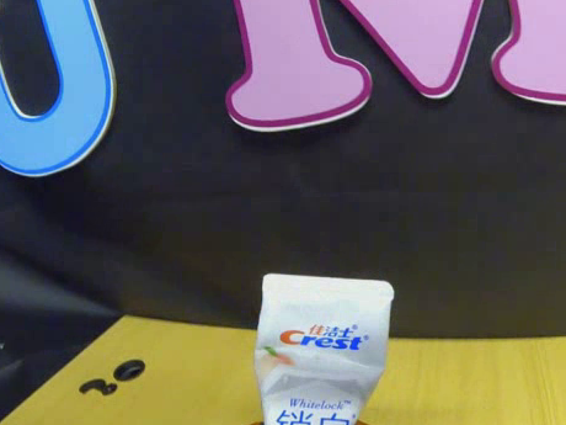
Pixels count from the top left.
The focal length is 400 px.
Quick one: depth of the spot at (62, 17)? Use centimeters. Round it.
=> approx. 32 cm
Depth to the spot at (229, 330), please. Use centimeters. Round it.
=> approx. 59 cm
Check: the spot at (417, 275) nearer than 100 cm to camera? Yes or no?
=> yes
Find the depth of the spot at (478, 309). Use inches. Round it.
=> approx. 16 in
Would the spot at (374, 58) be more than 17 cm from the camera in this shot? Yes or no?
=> yes
